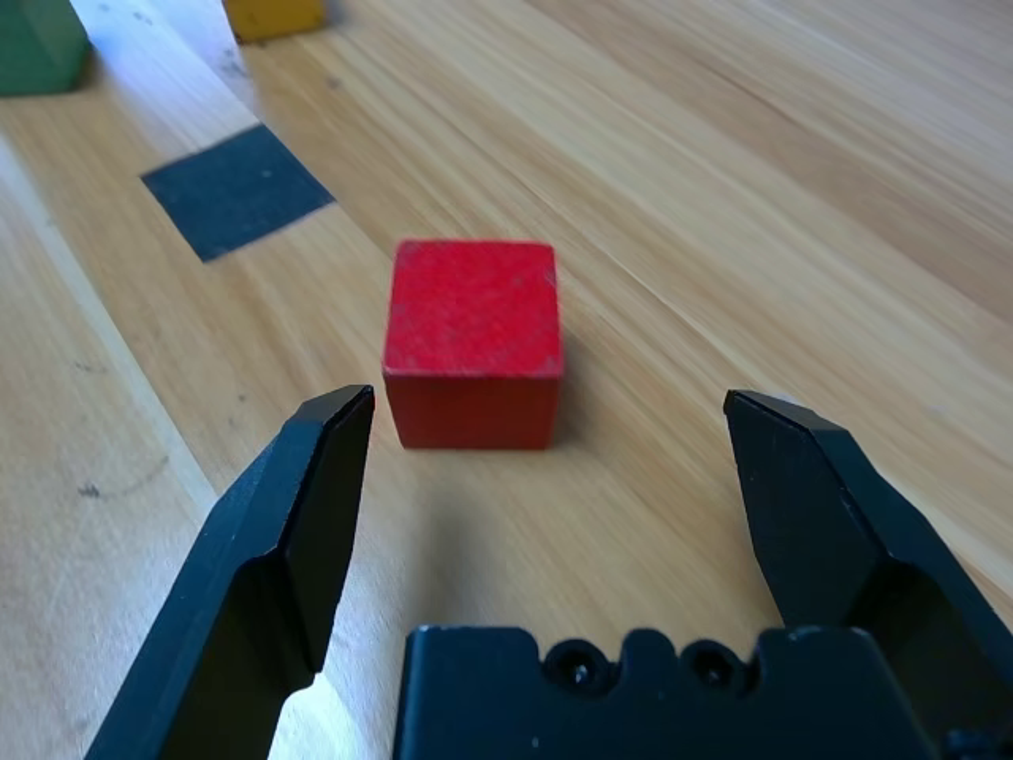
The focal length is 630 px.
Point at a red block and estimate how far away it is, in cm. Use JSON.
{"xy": [472, 339], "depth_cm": 13.7}
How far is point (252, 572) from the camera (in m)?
0.075
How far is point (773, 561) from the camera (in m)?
0.109
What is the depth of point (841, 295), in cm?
19.5
